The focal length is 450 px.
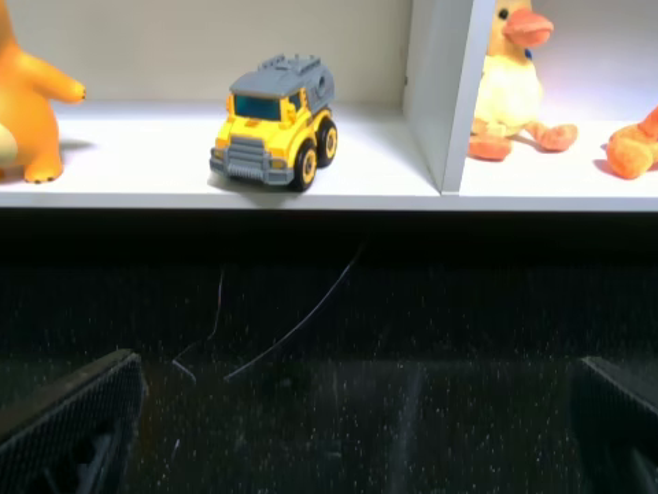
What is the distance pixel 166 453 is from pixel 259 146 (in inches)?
7.03

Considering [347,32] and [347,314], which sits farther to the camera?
[347,32]

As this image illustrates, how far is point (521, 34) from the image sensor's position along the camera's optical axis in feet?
1.071

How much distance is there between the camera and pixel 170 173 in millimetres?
313

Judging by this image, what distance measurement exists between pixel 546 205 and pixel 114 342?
0.309m

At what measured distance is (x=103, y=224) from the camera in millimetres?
427

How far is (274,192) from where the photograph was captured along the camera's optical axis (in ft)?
0.954

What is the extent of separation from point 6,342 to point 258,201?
20.1 cm

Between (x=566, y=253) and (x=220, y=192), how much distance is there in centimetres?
31.3

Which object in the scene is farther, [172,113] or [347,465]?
[172,113]

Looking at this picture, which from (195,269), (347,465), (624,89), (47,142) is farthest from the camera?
(624,89)

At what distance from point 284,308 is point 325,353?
0.180ft

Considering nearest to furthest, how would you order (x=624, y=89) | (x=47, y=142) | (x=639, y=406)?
1. (x=639, y=406)
2. (x=47, y=142)
3. (x=624, y=89)

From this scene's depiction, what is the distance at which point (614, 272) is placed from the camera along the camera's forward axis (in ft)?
1.253

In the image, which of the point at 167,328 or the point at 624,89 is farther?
the point at 624,89

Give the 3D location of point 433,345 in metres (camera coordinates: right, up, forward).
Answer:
(0.073, -0.068, 0.309)

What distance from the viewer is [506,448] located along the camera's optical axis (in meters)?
0.246

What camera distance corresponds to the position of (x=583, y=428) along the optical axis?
9.2 centimetres

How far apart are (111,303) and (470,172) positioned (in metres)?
0.287

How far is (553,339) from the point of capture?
0.315m

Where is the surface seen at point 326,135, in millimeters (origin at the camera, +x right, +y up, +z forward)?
(-1, 78, 309)

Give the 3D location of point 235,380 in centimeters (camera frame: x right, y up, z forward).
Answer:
(-5.9, -8.5, 28.0)

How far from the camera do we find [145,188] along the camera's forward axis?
29.3 cm
